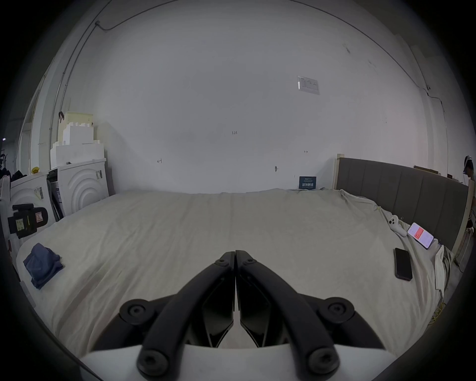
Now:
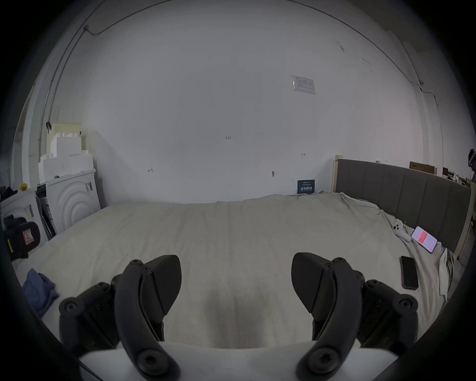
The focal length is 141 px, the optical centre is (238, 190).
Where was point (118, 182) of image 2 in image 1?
[127, 172]
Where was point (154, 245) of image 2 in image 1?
[161, 224]
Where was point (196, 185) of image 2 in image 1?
[202, 176]
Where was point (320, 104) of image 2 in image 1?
[324, 104]
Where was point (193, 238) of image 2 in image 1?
[197, 220]
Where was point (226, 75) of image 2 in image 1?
[234, 74]
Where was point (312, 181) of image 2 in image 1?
[314, 178]
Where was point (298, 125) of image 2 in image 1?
[301, 123]
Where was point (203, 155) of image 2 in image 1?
[211, 148]
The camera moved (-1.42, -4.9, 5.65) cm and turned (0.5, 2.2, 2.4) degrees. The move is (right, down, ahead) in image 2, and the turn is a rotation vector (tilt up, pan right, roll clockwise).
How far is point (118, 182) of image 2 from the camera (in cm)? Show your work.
In image 1: (127, 172)
Lens distortion: too large to triangulate
Estimated depth: about 96.1 cm
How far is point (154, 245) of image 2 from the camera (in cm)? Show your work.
In image 1: (161, 224)
Lens distortion: too large to triangulate
Estimated depth: about 45.7 cm
